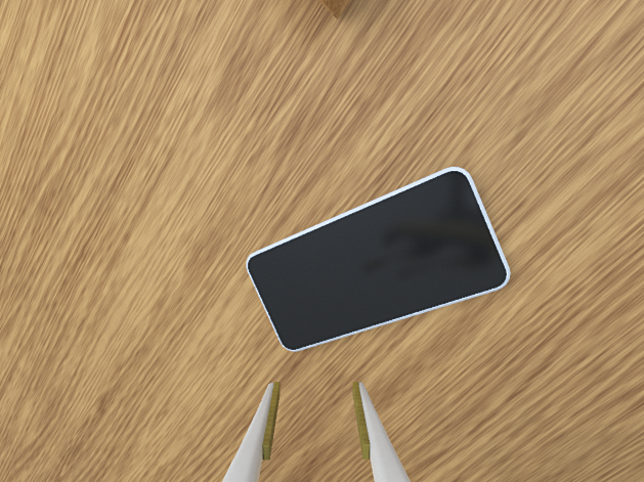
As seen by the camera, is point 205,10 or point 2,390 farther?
point 2,390

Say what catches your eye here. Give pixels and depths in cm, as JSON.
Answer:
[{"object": "phone", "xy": [381, 262], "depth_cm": 23.3}]

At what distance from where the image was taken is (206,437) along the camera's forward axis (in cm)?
31.5

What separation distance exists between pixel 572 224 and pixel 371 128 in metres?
0.121

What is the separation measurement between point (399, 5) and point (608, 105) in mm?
119

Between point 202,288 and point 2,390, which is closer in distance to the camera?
point 202,288

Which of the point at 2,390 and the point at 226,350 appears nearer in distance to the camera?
the point at 226,350

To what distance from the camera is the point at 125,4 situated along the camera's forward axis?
0.260 metres

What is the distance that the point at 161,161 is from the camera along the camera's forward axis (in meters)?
0.276

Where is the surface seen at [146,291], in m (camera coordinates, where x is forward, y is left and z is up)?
(0.303, 0.139, -0.040)

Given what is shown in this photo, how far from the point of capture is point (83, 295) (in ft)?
1.068

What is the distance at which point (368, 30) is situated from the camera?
0.713 ft

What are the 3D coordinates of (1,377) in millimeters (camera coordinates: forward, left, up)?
(382, 319, -136)

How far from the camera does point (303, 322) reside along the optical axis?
25.7 centimetres

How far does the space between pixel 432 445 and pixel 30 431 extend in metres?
0.392

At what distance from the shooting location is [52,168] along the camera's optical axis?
30.8 cm

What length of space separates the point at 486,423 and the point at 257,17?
0.945 feet

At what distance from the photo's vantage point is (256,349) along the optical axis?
0.928 feet
